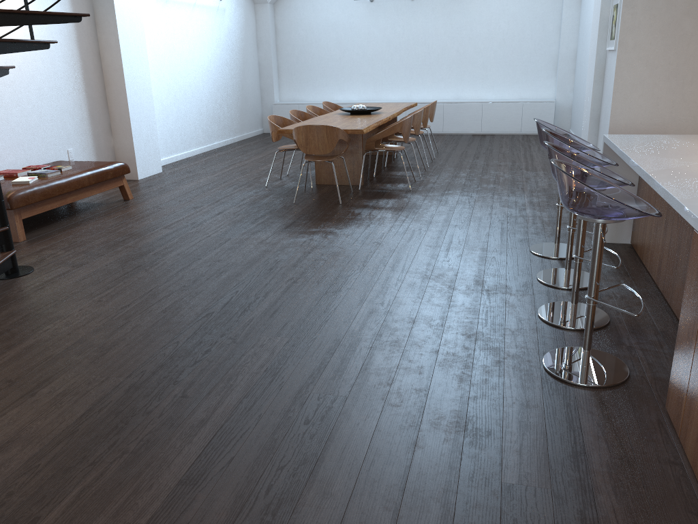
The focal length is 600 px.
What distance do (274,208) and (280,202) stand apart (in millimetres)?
246

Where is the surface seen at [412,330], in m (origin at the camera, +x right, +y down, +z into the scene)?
(0.36, 0.39, 3.44)

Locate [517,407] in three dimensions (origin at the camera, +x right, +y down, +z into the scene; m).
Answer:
(0.74, 0.64, 2.66)

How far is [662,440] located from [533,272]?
1983 mm

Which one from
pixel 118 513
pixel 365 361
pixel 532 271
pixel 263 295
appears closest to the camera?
pixel 118 513

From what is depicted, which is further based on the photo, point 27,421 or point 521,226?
point 521,226

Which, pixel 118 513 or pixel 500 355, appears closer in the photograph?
pixel 118 513

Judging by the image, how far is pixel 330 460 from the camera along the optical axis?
234 centimetres

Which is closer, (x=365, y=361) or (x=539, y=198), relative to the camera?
(x=365, y=361)

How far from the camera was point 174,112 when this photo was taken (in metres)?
9.43

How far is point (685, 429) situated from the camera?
2.33 meters

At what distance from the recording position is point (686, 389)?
7.68ft

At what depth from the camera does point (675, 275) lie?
3563 millimetres

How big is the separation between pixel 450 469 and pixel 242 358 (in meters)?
1.32

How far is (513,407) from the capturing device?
2662 millimetres

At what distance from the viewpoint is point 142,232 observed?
5586 millimetres

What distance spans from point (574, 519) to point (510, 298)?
6.41 feet

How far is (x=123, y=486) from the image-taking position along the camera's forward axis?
2232 mm

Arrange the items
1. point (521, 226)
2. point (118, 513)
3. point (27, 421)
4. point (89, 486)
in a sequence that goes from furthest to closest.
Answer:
point (521, 226) → point (27, 421) → point (89, 486) → point (118, 513)

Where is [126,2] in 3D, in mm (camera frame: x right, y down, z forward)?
(-2812, -3277, 7637)

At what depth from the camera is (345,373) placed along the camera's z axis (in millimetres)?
2989

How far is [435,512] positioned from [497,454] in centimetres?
42

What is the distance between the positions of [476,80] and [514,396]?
33.3ft
